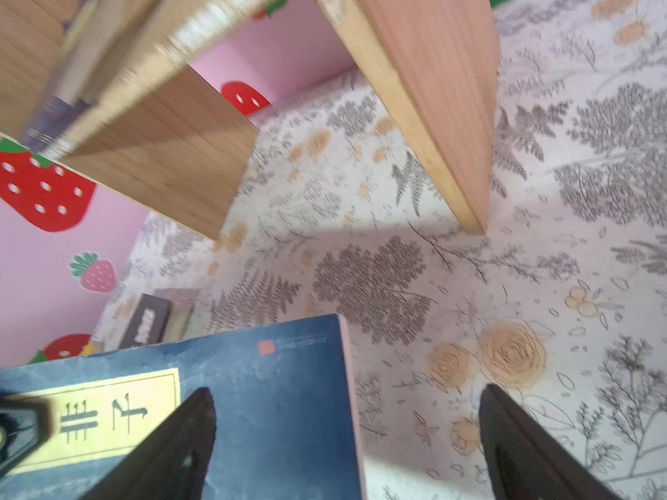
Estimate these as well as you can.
Does the end effector need a leftward or rightward shift to align with the navy book?
Answer:
left
For the fingers to point straight at the yellow label, how much horizontal and vertical travel is needed, in mm?
Answer:
105 left and 43 down
If we only count the gripper's forward direction, how far is the navy book from the fingertips, in mm?
Answer:
32
how far in front of the tool tip is the yellow label, along the approach
I need it in mm.
Answer:
28
